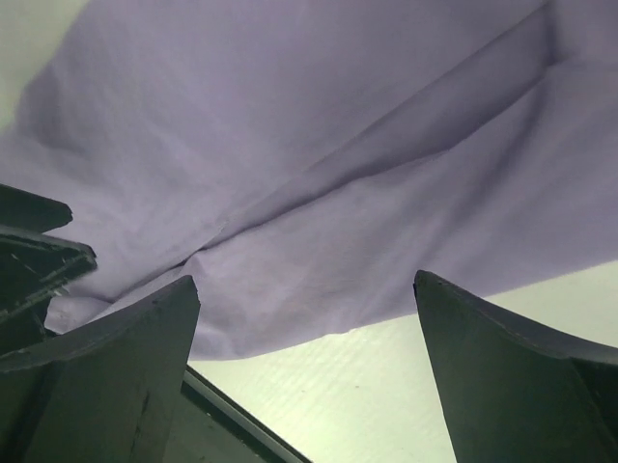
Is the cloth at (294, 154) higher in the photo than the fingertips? yes
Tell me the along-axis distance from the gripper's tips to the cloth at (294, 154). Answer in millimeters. 79
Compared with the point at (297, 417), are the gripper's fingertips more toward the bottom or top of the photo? top
